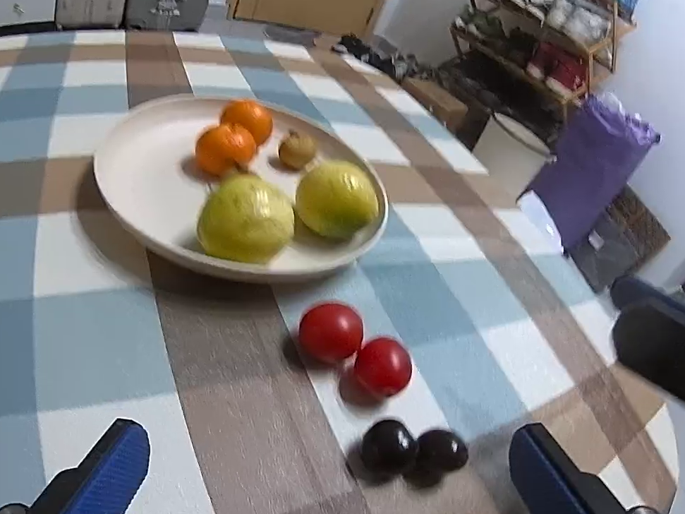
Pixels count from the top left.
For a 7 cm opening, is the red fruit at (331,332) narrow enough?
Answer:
Yes.
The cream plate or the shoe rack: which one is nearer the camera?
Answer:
The cream plate.
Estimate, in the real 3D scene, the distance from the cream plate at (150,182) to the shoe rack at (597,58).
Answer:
161.4 cm.
